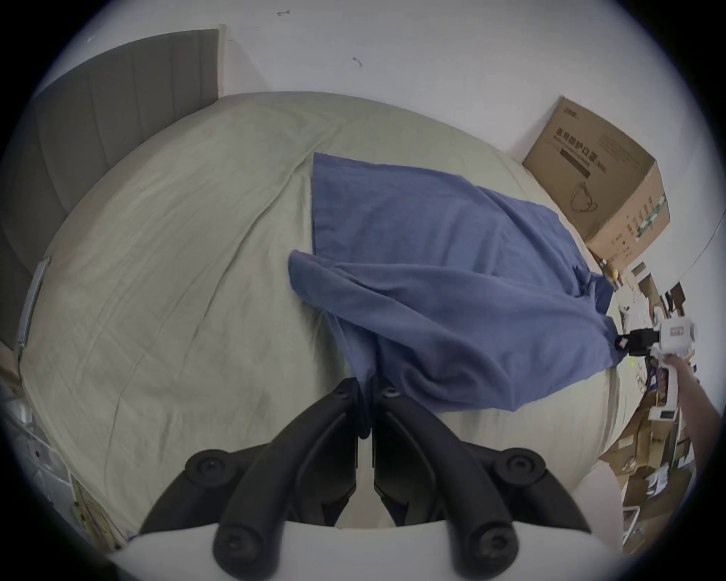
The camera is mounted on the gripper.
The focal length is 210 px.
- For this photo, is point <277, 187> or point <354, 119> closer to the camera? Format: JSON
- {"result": "point <277, 187>"}
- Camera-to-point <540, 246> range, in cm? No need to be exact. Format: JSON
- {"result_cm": 29}
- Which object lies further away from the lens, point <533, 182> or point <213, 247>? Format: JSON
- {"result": "point <533, 182>"}
